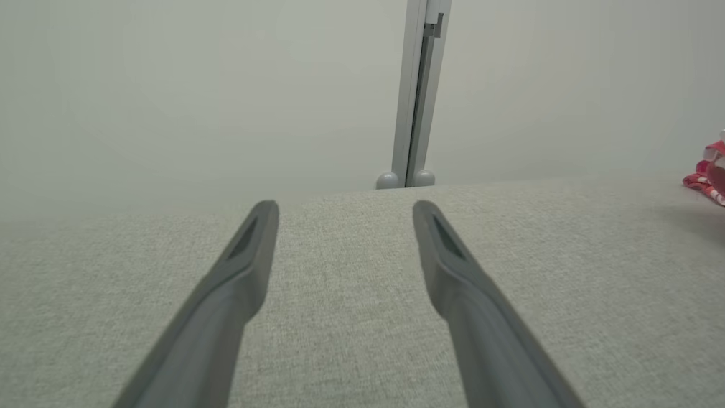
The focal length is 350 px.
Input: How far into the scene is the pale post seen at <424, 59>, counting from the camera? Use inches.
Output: Approximately 22.2 inches
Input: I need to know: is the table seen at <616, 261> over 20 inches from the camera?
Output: No
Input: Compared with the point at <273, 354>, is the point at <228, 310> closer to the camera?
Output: Yes
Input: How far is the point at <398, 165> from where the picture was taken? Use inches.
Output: Approximately 25.5 inches
